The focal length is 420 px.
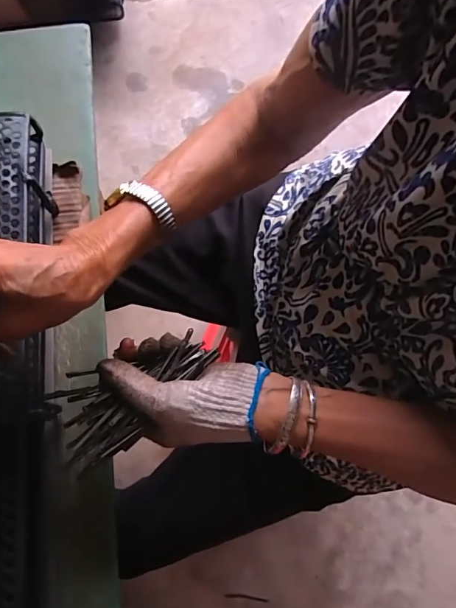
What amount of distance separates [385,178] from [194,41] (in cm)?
130.5

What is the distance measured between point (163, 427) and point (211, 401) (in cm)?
4.8

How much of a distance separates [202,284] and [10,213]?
25.5cm

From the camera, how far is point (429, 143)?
0.272 m

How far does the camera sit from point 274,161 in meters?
0.409

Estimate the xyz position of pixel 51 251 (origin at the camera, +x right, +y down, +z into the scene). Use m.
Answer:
(-0.122, -0.032, 0.272)

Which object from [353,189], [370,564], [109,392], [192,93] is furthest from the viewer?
[192,93]

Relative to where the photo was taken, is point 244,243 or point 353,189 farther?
point 244,243

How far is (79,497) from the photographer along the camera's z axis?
1.222 feet

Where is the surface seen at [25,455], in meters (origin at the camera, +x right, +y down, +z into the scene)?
(-0.176, 0.133, 0.320)

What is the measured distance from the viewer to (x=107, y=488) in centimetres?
38.3

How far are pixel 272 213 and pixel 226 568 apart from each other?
31.41 inches

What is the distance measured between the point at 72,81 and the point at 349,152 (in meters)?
0.346

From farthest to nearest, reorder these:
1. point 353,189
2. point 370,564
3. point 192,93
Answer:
point 192,93 > point 370,564 > point 353,189

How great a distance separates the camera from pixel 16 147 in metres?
0.398

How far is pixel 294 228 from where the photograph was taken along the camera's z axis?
1.605ft

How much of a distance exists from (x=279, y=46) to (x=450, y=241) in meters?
1.326

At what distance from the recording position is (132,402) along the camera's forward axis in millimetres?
303

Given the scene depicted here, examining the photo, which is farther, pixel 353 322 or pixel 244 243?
pixel 244 243

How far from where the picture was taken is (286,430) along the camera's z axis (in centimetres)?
29.0

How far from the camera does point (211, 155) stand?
0.362 m

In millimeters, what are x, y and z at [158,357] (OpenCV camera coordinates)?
(-64, 51, 345)
